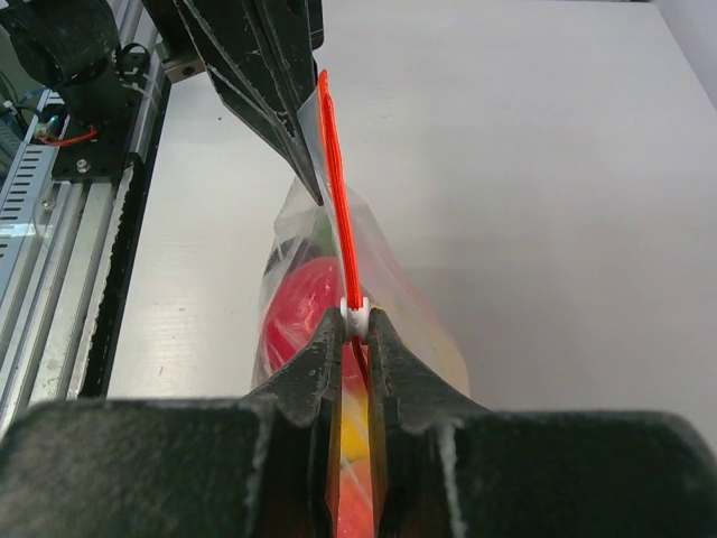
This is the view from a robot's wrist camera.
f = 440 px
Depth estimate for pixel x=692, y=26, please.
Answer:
60.4 cm.
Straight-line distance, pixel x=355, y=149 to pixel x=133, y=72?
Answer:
29.0 cm.
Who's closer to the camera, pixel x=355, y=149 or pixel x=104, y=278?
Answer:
Pixel x=104, y=278.
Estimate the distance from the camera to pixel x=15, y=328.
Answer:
39.3 cm.
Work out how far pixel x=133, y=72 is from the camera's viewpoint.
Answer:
52.8 cm.
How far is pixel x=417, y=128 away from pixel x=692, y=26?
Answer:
43.5 cm.
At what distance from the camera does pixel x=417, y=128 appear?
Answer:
52.6 cm.
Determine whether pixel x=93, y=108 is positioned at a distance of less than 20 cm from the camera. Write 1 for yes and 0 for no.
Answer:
0
